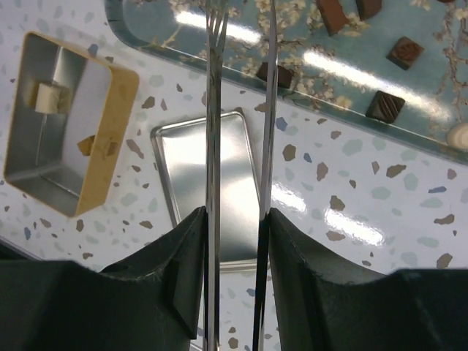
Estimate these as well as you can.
Would the teal tray @ [341, 69] need to move right to be level horizontally with the gripper, the gripper staying put?
a) Yes b) No
b
Straight-line from the fingertips, is the chocolate @ [385, 106] further than 100 mm away?
a) No b) Yes
b
